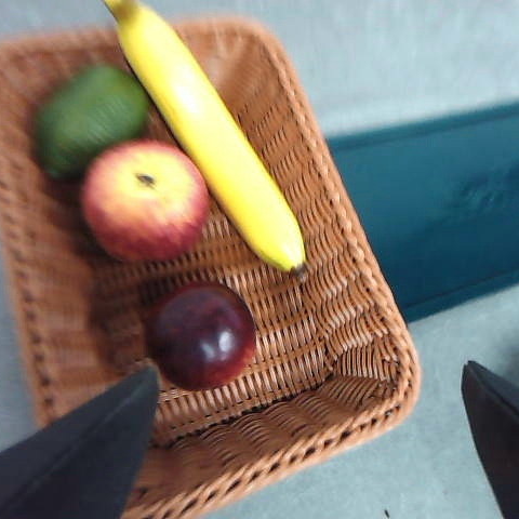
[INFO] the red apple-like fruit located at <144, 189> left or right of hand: Left
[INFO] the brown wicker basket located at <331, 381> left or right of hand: Right
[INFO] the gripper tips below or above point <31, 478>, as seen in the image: Above
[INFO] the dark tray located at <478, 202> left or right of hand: Right
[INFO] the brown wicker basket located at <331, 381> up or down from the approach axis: Down
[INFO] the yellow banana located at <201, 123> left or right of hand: Left
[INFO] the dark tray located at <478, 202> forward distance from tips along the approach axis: 305 mm
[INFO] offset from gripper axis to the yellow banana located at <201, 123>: Left: 71 mm; up: 43 mm
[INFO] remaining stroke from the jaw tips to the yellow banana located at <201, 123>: 218 mm
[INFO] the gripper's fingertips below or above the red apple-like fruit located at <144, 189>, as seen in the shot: Below
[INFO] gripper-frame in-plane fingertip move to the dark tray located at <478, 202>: Right: 141 mm; down: 30 mm
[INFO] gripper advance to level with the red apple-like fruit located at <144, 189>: 159 mm
